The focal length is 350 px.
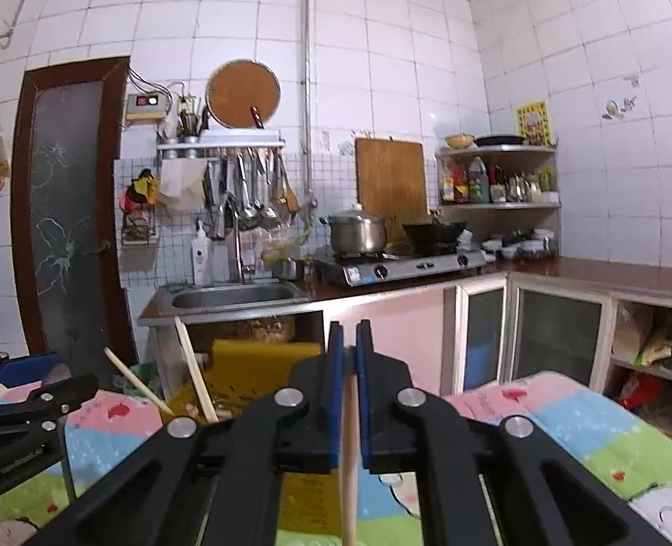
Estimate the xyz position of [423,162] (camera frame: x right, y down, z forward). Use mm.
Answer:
(511, -643, 1922)

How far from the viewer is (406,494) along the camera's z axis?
0.297 metres

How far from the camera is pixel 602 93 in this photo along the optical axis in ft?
4.190

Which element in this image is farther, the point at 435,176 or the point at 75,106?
the point at 435,176

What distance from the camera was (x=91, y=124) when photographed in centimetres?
126.3

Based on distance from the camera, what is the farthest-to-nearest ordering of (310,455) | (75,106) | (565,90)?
(565,90) → (75,106) → (310,455)

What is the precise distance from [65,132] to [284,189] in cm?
119.2

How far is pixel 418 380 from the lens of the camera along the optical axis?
147.5 cm

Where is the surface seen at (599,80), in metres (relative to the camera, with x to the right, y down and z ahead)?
(1.448, -1.015, 1.266)

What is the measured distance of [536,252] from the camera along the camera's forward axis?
1.664 meters

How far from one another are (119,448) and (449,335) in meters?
1.361

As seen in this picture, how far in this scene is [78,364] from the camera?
4.561 feet

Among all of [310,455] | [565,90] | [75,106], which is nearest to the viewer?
[310,455]

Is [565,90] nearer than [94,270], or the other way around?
[94,270]

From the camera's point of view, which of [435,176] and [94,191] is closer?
[94,191]

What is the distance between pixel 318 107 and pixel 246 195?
0.621 metres

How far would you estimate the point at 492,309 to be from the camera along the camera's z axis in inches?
59.36

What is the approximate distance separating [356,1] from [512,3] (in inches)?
44.22

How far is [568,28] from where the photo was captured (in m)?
1.318

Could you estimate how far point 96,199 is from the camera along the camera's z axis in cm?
133.4

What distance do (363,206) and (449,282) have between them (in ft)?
2.175

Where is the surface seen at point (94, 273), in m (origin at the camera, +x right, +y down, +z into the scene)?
(-1.163, 0.032, 1.382)

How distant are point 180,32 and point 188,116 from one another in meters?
0.519
